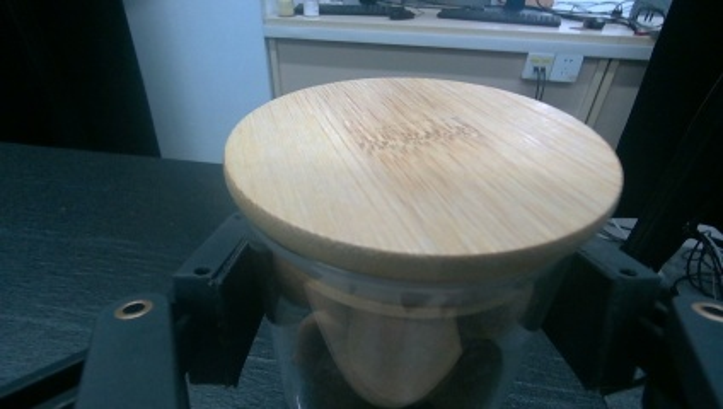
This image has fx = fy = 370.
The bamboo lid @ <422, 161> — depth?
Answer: approx. 2.7 in
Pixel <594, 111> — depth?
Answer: approx. 52.4 in
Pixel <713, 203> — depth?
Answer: approx. 42.9 in
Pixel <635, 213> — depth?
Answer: approx. 48.5 in
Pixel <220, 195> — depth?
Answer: approx. 10.7 in
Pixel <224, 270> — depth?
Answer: approx. 2.9 in
